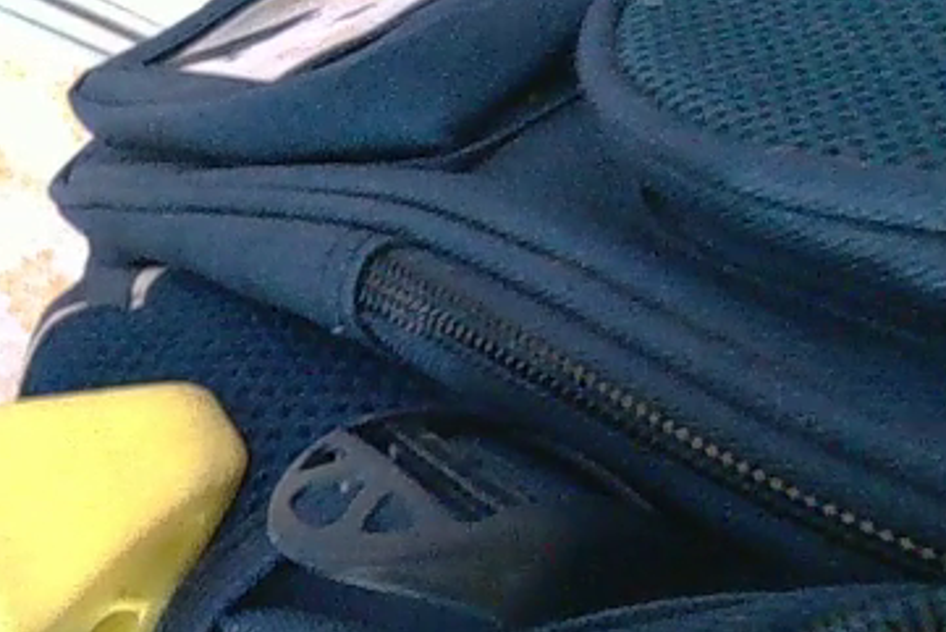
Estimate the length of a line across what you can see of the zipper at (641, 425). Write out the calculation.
Actual size ≈ 6.5 cm
Edges: (362, 276), (926, 578)
Size in pixels = √((926 - 362)² + (578 - 276)²) = 640 px
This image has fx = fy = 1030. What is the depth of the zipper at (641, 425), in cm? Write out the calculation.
Depth = focal length · actual size / size in pixels = 1030 · 6.5 / 640 = 10.5 cm
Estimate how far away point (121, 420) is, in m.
0.13
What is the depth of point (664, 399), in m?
0.09
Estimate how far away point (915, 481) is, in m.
0.08
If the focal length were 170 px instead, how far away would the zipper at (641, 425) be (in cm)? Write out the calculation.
Depth = focal length · actual size / size in pixels = 170 · 6.5 / 640 = 1.7 cm
